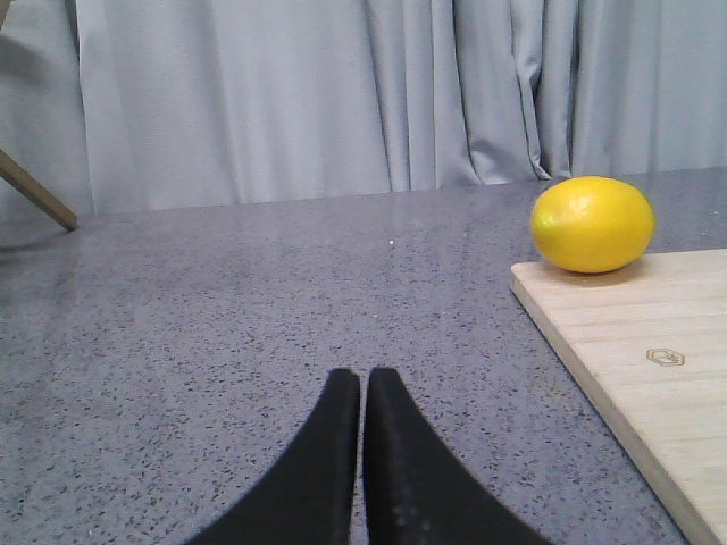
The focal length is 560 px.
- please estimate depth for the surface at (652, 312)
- Roughly 32.6 centimetres
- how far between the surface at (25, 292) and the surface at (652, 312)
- Roughly 47.9 centimetres
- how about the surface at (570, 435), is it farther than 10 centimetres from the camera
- Yes
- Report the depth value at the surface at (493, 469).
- Roughly 24.1 centimetres
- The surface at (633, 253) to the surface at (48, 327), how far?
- Roughly 40.7 centimetres
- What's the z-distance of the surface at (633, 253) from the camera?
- Roughly 35.8 centimetres
